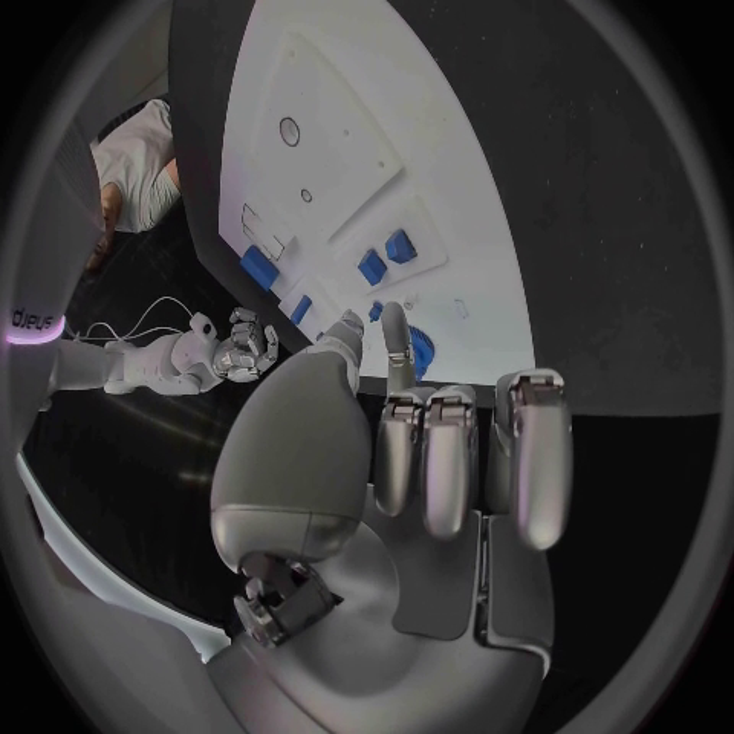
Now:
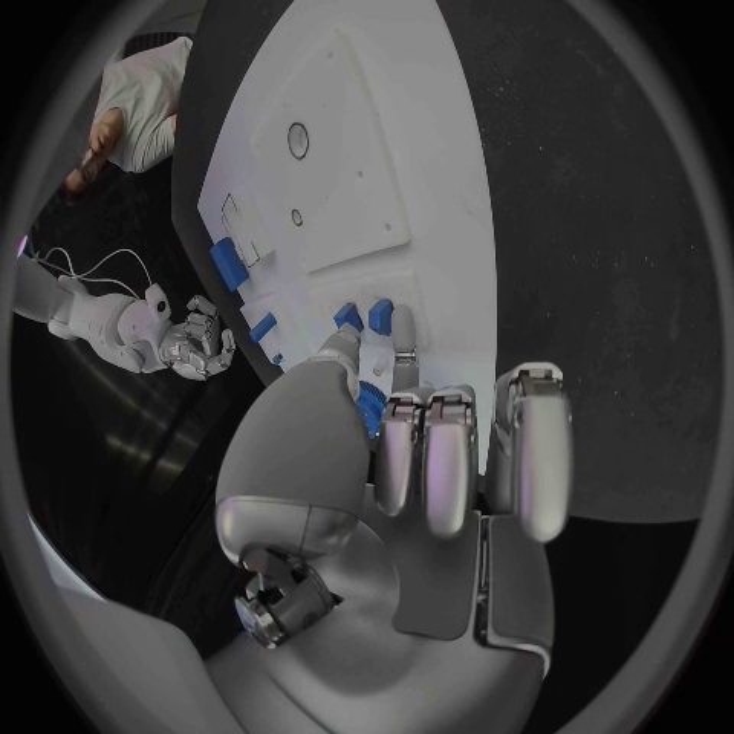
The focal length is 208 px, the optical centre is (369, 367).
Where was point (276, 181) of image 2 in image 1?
[280, 173]
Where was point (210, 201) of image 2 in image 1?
[229, 220]
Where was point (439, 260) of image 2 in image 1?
[433, 174]
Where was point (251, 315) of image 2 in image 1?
[288, 306]
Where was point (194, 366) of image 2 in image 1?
[246, 367]
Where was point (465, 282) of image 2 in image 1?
[462, 183]
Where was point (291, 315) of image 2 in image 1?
[323, 289]
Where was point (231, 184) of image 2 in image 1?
[243, 196]
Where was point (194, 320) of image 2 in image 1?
[238, 329]
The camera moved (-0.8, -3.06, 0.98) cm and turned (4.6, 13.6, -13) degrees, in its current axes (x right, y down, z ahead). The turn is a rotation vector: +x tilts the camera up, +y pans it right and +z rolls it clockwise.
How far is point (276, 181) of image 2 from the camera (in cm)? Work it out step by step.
In image 1: (280, 173)
Lens distortion: too large to triangulate
Depth by eye ≈ 13.4 cm
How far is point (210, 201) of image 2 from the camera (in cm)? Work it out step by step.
In image 1: (229, 220)
Lens distortion: too large to triangulate
Depth by eye ≈ 20.9 cm
